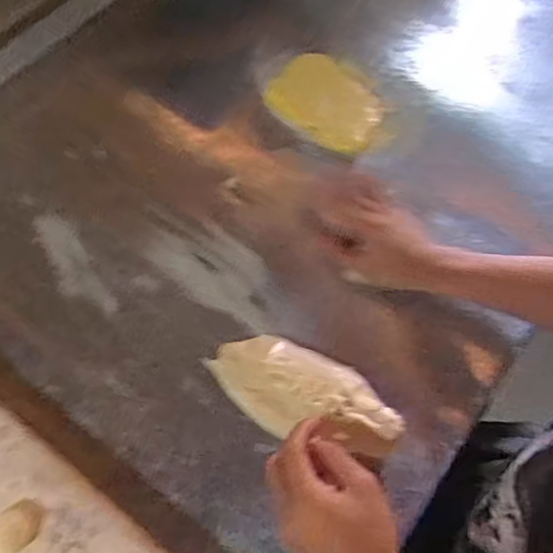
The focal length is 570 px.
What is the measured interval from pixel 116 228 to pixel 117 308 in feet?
0.287

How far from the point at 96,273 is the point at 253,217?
17.6 cm

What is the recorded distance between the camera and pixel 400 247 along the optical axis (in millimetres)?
573

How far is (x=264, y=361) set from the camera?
0.542 metres

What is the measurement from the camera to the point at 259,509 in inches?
19.89

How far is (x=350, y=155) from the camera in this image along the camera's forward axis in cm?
66.0

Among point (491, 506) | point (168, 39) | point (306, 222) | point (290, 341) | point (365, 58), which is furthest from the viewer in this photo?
point (168, 39)

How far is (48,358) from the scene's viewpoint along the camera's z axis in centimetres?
53.4

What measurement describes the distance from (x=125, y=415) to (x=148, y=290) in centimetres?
12.5

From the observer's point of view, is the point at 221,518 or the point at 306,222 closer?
the point at 221,518

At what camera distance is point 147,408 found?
533 millimetres

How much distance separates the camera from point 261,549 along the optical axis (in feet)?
1.611

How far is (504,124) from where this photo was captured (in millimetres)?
703

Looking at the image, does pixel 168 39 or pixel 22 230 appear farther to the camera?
pixel 168 39

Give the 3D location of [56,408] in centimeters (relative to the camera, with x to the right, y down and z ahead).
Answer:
(-20.0, 12.0, 51.8)

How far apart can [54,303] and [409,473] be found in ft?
1.232

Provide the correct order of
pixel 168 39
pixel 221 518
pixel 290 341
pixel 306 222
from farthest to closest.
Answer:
pixel 168 39 > pixel 306 222 > pixel 290 341 > pixel 221 518

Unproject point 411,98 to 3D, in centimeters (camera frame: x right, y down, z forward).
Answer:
(16.9, -22.3, 71.3)

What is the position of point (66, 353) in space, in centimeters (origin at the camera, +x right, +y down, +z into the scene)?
(-19.9, 7.3, 53.9)

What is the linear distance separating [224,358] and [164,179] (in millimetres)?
215

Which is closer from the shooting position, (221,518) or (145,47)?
(221,518)

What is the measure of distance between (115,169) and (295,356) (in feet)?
0.932

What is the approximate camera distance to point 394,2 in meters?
0.815
